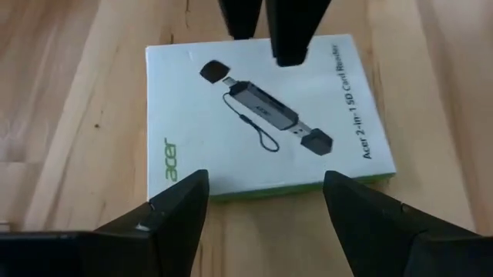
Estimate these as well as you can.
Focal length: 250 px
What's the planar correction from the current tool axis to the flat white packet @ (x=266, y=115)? 0.1 in to the left, 1.0 in up.
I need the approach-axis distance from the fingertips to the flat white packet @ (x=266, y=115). Roughly 0.9 in.
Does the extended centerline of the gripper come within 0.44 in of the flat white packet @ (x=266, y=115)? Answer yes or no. No.
